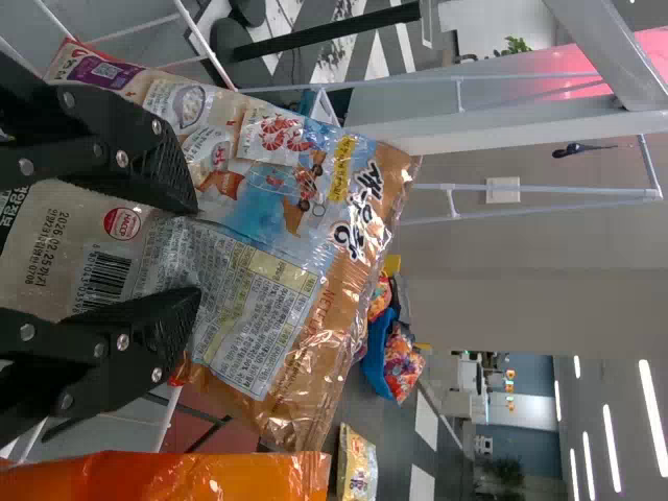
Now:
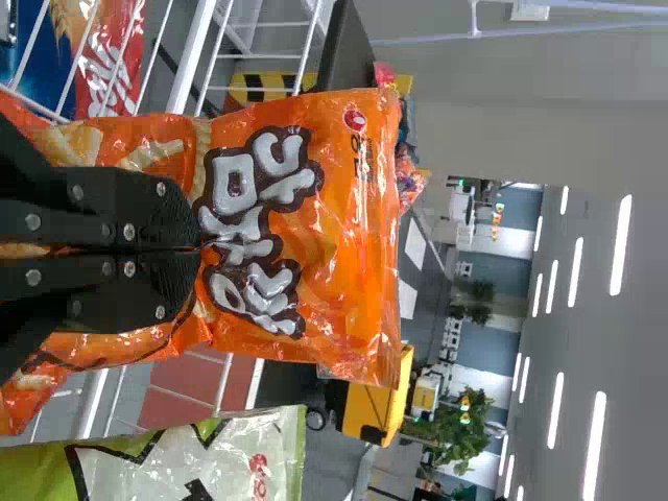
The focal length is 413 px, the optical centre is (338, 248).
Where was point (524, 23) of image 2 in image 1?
[499, 205]
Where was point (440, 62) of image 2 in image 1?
[426, 241]
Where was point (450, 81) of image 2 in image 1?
[437, 259]
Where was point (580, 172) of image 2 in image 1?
[589, 341]
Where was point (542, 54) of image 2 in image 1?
[522, 231]
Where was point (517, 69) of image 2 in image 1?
[501, 245]
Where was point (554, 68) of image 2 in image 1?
[537, 243]
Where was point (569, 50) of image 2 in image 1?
[547, 227]
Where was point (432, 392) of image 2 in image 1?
out of view
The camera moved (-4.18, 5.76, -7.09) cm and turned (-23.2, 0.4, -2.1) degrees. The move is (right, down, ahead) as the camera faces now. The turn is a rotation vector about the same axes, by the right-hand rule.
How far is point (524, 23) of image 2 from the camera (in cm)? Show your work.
Match in image 1: (499, 205)
Lens distortion: small
With the camera's turn undone = (499, 205) rotated by (23.2, -0.4, 2.1) degrees = (522, 25)
Parallax in x = 522 - 524 = -2 px, too small to triangulate
Estimated depth ~ 140.5 cm
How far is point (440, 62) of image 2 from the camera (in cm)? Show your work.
Match in image 1: (426, 241)
Lens distortion: small
With the camera's turn undone = (426, 241) rotated by (23.2, -0.4, 2.1) degrees = (435, 67)
Parallax in x = 435 - 440 = -5 px, too small to triangulate
Estimated depth ~ 146.8 cm
